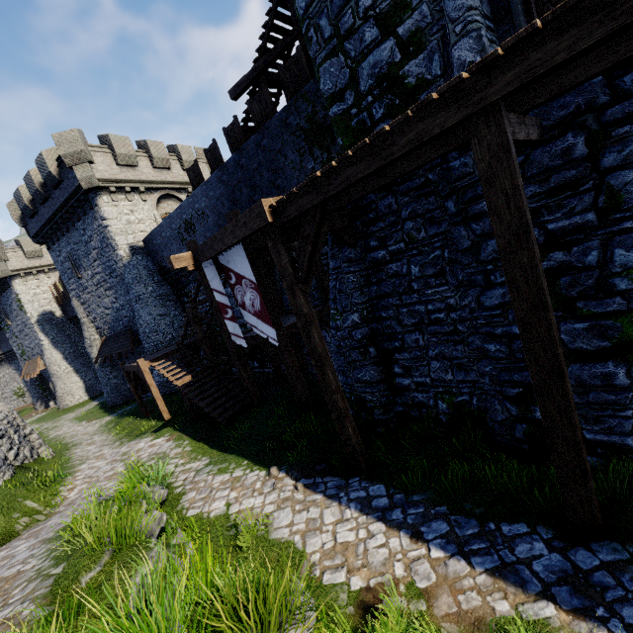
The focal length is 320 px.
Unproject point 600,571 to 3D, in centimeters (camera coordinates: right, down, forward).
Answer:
(339, 303, 377)

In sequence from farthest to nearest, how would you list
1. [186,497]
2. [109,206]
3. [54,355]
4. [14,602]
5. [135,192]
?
1. [54,355]
2. [135,192]
3. [109,206]
4. [186,497]
5. [14,602]

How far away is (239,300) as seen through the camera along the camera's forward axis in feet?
27.9

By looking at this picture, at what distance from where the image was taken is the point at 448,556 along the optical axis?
14.9 ft

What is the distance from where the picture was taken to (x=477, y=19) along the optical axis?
16.9 feet

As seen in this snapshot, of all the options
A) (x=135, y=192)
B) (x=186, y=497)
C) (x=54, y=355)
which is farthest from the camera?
(x=54, y=355)

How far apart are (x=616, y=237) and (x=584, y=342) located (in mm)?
1594

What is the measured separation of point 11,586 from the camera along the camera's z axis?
5.09m

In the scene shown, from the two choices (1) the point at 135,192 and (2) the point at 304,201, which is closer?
(2) the point at 304,201

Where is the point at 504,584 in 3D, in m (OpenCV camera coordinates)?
(2.37, 3.37, 3.99)

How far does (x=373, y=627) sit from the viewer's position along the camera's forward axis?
387 cm

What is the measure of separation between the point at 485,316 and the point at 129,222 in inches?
876

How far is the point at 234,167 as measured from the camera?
525 inches

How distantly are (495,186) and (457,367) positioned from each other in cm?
414

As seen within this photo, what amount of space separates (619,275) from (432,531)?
4.76m

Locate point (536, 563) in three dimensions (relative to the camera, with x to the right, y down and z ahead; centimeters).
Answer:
(284, 318, 408)

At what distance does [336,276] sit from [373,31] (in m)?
5.05

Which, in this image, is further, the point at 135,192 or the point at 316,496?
the point at 135,192

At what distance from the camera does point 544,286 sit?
11.6 ft

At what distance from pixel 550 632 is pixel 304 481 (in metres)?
4.77

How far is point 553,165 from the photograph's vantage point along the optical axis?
484cm

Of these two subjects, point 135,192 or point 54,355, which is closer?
point 135,192

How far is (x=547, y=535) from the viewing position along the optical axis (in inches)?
171
